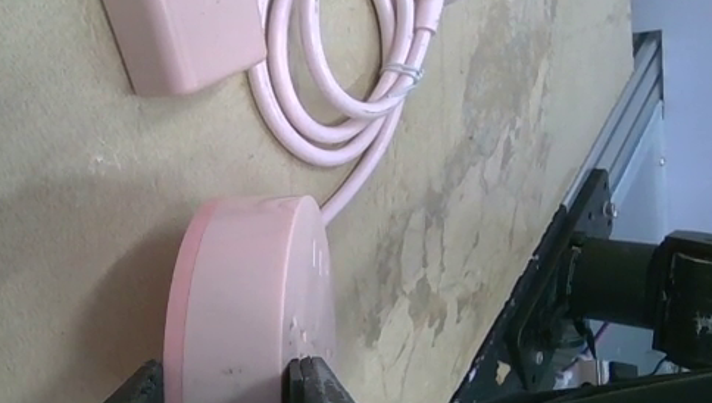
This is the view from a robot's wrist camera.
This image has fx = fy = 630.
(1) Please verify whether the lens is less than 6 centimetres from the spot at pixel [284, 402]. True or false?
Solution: false
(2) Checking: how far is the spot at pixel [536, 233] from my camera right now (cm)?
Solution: 48
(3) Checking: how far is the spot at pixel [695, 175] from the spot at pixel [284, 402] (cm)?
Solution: 72
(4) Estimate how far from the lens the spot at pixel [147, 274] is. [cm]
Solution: 20
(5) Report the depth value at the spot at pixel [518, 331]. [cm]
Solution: 45
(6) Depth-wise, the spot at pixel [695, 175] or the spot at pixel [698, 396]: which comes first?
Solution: spot at pixel [698, 396]
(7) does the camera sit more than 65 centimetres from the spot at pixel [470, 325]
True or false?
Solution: false
